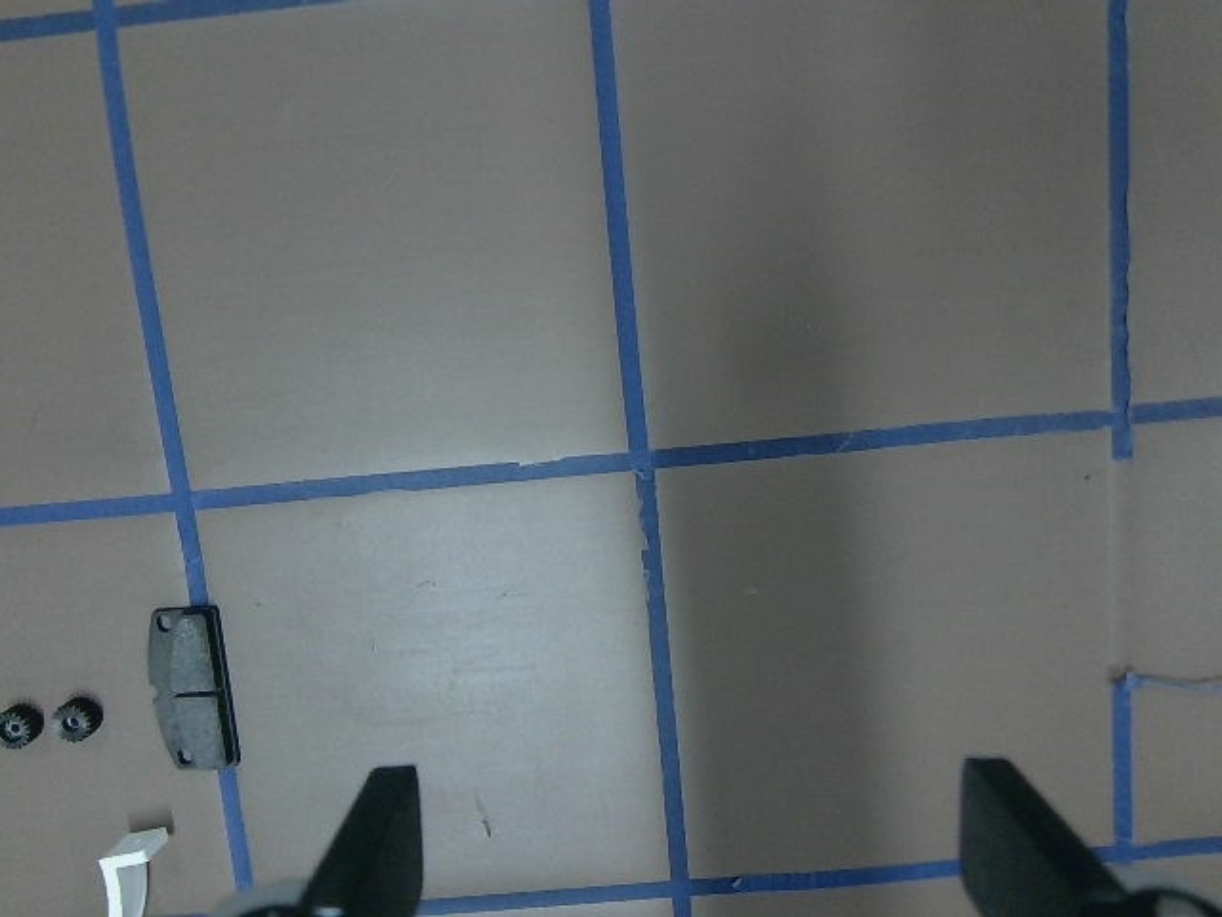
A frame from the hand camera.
longest side of the block = 8.8 centimetres
